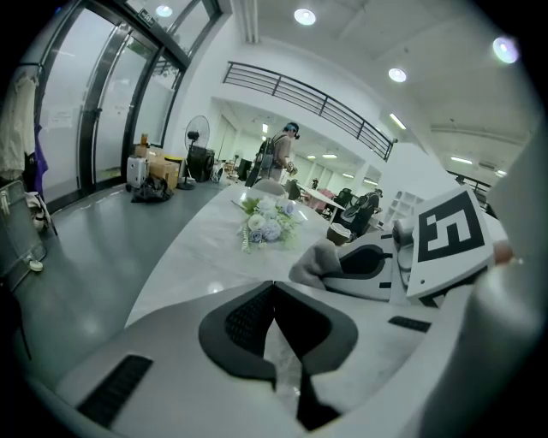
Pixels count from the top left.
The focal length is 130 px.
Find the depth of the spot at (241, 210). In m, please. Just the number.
0.496
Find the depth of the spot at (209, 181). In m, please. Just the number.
3.171
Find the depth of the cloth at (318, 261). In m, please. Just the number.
0.167
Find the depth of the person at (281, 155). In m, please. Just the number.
1.635
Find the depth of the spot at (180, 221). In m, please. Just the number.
1.350
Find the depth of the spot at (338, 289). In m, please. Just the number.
0.136
